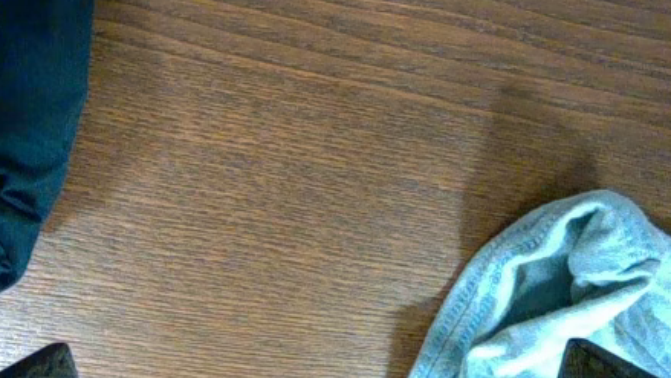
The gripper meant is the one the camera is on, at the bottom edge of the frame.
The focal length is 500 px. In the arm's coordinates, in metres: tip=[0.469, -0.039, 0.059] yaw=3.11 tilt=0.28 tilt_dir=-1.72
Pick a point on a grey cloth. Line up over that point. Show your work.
Grey cloth: pixel (581, 274)
Going straight down, the gripper lands at: (313, 257)
Gap right in the picture ≈ 0.081 m
Gap up in the picture ≈ 0.001 m
Picture right, in the arm's axes = (cos(yaw), sin(yaw)) = (cos(3.11), sin(3.11)) = (-1.000, 0.032)
Picture up, in the arm's axes = (-sin(yaw), cos(yaw)) = (-0.032, -1.000)
Move = gap right × picture right + gap up × picture up = 0.081 × (-1.000, 0.032) + 0.001 × (-0.032, -1.000) = (-0.081, 0.002) m
Target = tip + move = (0.469, -0.039) + (-0.081, 0.002) = (0.388, -0.037) m
Distance to move = √((-0.081)² + 0.002²) = 0.081 m
Already lined up (within 0.02 m)? 0.081 ≥ 0.02, so no
